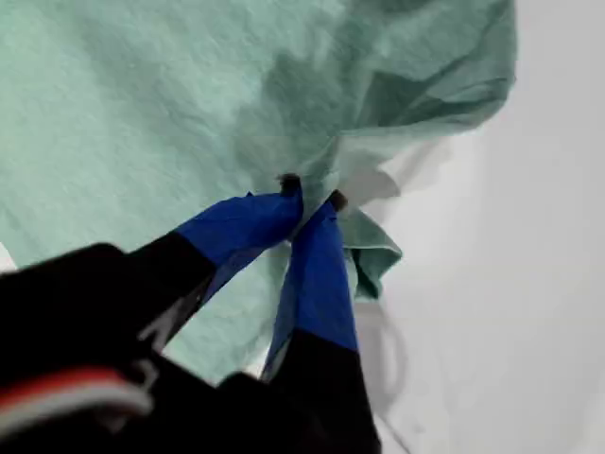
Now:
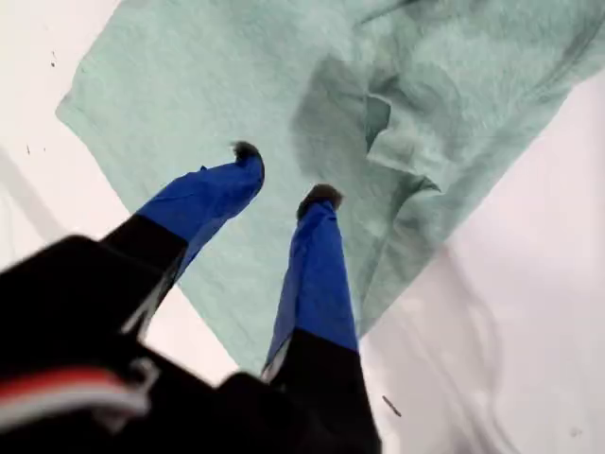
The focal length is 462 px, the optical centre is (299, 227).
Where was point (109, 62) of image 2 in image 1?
out of view
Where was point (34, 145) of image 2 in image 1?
out of view
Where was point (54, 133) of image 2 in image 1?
out of view
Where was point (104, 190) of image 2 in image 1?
out of view
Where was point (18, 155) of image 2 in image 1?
out of view
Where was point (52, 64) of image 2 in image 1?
out of view
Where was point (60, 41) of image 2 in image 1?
out of view
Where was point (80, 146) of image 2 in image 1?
out of view
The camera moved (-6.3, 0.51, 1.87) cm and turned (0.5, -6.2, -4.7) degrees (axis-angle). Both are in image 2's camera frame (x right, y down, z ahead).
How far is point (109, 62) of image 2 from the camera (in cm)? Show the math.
Match in image 1: out of view, so can't triangulate
Depth ≈ 31.1 cm
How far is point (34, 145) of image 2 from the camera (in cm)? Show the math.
Match in image 1: out of view, so can't triangulate
Depth ≈ 36.5 cm
